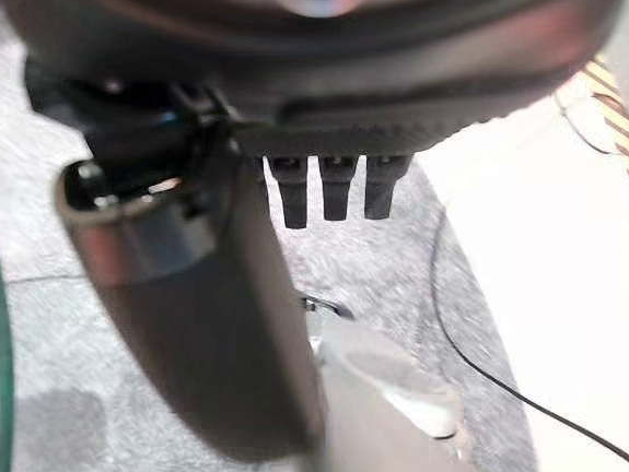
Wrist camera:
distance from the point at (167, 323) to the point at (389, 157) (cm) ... 8.0
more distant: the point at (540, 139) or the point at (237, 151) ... point at (540, 139)
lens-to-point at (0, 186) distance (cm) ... 46.5
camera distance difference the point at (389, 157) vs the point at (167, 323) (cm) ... 4.5
